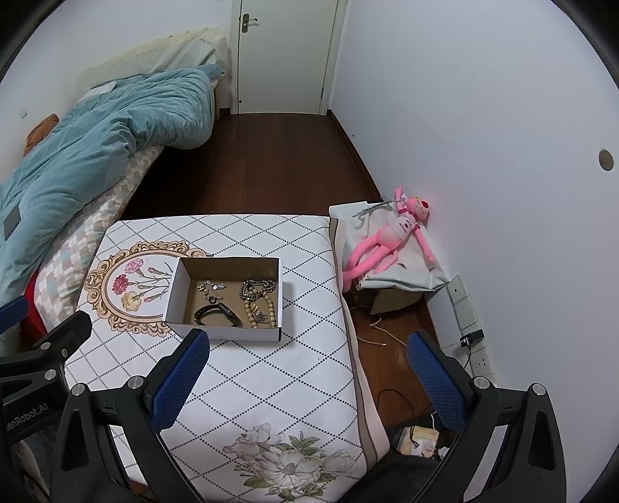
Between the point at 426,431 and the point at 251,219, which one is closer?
the point at 251,219

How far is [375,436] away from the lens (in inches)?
12.23

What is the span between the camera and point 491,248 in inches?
20.81

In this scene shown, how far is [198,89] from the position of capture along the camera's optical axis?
103.0 centimetres

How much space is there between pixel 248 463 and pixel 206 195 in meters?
1.24

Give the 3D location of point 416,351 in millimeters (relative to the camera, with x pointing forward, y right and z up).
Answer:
(95, 49, -40)

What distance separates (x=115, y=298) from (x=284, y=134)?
1.73 metres

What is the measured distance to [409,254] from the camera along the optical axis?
0.84 m

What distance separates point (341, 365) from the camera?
362 millimetres

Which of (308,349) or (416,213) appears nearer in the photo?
(308,349)

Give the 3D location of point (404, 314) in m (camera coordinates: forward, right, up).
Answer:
(0.912, 0.398, -0.213)

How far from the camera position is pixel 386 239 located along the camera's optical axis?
0.84 m

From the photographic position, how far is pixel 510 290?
1.508 feet

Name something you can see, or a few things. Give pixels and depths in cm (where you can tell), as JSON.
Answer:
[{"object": "black wristband", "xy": [217, 314], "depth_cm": 38.3}, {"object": "pink plush toy", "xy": [387, 240], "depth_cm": 84.1}, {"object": "patterned table", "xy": [271, 387], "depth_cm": 32.9}, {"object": "beige bead string", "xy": [267, 310]}, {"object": "small white cardboard box", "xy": [228, 333], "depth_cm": 33.1}, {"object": "silver chain", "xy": [257, 288]}]

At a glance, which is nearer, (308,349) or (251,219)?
(308,349)

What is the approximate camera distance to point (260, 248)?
0.48 m

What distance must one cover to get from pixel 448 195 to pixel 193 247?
0.78 m

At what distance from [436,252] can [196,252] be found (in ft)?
2.55
